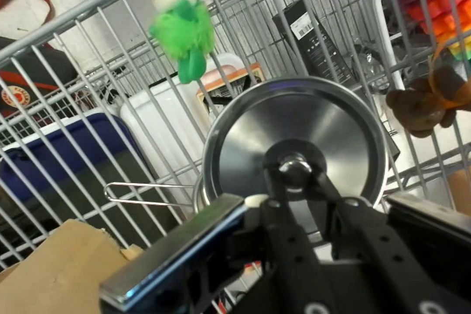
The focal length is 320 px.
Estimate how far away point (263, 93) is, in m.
0.184
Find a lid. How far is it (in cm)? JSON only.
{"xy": [241, 144], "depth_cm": 18.8}
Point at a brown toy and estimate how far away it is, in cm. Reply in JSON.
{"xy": [424, 104], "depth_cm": 24.9}
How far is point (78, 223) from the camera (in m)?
0.292
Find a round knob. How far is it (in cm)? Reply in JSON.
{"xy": [295, 167], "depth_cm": 17.0}
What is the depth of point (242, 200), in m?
0.123
